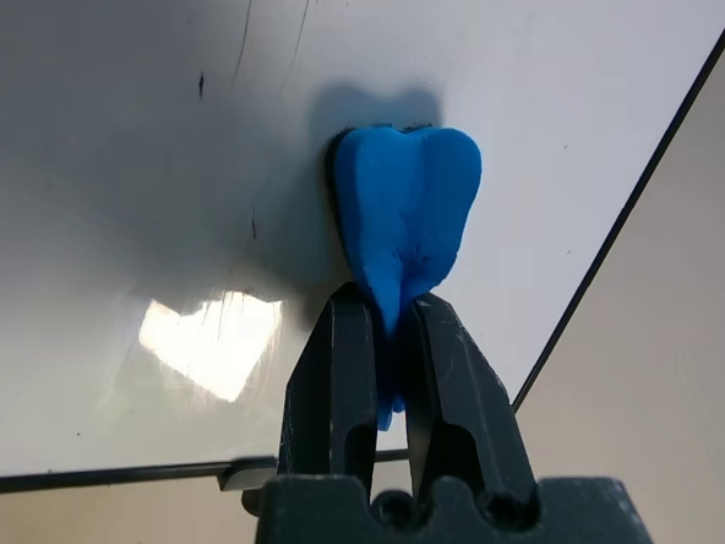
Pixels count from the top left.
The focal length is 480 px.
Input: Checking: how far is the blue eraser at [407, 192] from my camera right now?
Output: It's roughly 112mm from the lens.
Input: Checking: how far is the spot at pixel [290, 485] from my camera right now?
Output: It's roughly 62mm from the lens.
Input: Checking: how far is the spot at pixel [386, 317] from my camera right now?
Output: It's roughly 113mm from the lens.
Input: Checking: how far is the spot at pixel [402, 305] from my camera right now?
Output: It's roughly 116mm from the lens.
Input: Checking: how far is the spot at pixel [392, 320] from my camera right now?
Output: It's roughly 114mm from the lens.
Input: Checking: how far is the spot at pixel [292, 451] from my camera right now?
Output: It's roughly 77mm from the lens.
